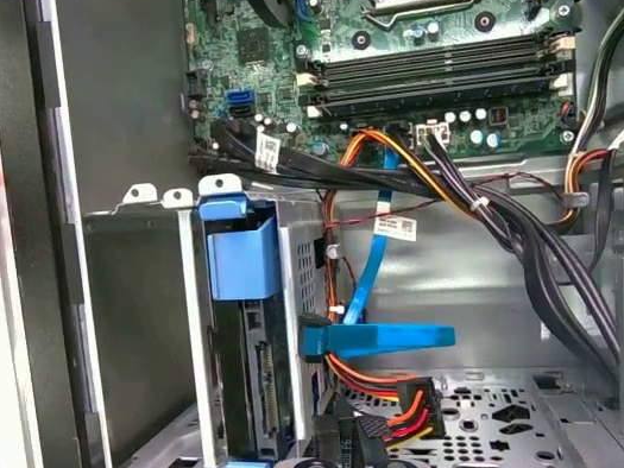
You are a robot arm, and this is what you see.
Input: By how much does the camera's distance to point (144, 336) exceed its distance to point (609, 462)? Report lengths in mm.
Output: 55 mm
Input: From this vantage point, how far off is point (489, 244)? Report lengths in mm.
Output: 312 mm
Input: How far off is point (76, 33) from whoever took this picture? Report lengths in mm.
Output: 222 mm
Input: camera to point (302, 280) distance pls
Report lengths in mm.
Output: 214 mm
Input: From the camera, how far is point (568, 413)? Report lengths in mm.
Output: 262 mm
